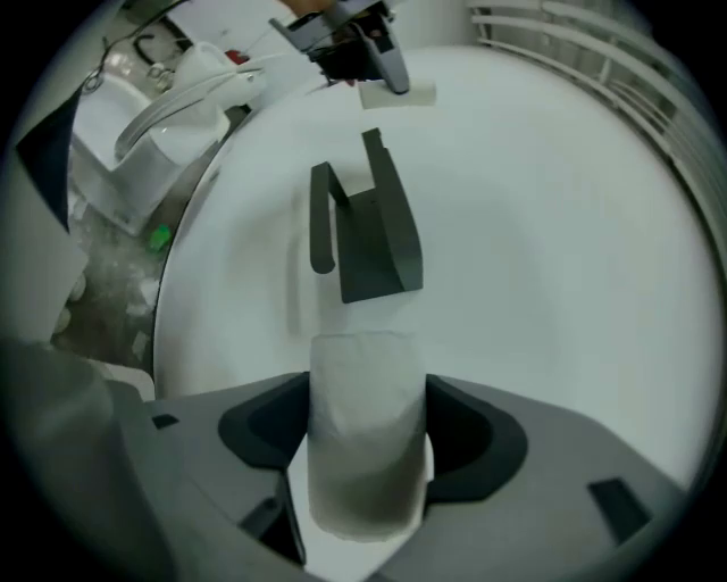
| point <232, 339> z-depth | 252mm. |
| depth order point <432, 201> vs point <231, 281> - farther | Point <231, 281>. |
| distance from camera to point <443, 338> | 176mm. |
